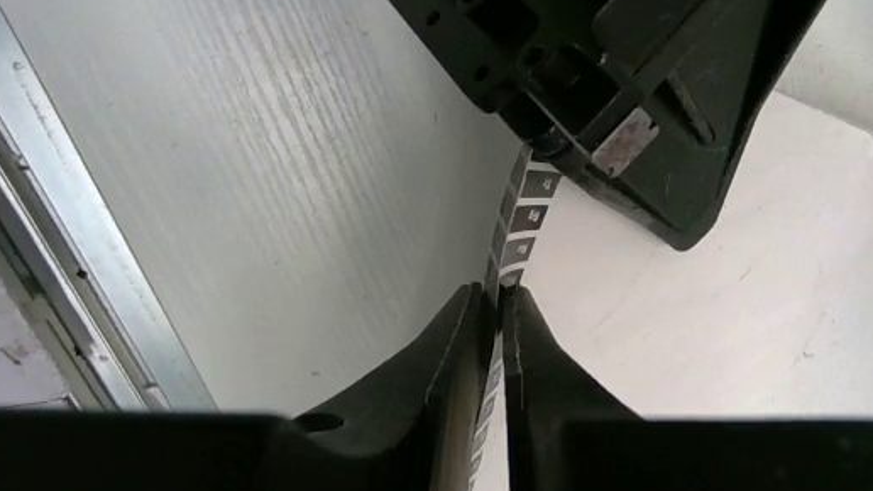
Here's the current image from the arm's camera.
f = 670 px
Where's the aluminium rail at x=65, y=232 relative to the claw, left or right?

left

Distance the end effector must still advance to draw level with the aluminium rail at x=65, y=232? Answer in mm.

60

